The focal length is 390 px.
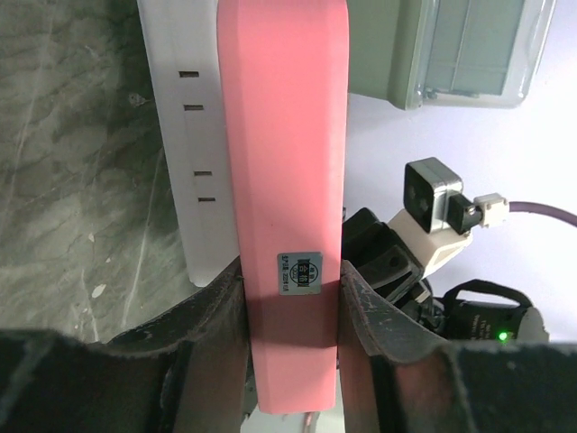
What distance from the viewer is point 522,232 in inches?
24.91

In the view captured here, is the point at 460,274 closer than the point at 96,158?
No

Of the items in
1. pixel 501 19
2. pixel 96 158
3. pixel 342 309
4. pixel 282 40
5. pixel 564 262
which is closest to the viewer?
pixel 282 40

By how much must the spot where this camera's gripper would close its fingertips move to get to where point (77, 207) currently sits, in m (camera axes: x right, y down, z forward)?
(-0.095, -0.023, 0.026)

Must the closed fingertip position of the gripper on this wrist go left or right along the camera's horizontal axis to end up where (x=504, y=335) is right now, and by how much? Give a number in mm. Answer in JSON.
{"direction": "right", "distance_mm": 144}

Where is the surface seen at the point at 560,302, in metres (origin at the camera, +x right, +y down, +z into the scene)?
(0.476, 0.151, 0.645)

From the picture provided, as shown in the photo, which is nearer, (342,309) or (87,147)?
(342,309)

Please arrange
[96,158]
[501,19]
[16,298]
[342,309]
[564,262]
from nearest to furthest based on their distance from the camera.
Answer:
1. [342,309]
2. [16,298]
3. [96,158]
4. [501,19]
5. [564,262]

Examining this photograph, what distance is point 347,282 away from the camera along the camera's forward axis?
113 millimetres

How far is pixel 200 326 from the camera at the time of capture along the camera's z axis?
0.084 m

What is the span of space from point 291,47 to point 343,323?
7.5cm

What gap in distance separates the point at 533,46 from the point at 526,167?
328 millimetres

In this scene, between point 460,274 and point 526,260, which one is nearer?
point 526,260

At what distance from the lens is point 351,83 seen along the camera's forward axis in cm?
37.7

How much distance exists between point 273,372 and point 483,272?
0.650 metres

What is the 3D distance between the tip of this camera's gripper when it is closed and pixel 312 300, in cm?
2.8

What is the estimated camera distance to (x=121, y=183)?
0.643 ft

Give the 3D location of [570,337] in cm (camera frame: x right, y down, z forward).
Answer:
(50.6, 21.8, 65.9)

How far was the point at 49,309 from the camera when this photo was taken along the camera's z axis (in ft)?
0.561

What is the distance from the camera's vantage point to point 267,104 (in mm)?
93

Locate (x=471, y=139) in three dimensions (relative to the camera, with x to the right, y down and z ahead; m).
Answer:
(0.301, -0.126, 0.618)

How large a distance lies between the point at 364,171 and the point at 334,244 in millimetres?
610

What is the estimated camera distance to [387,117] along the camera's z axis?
2.154ft

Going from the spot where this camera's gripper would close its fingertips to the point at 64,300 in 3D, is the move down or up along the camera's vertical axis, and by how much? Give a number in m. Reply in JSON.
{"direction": "down", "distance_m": 0.019}

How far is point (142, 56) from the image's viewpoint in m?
0.192

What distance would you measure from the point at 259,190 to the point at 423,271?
17.6 centimetres
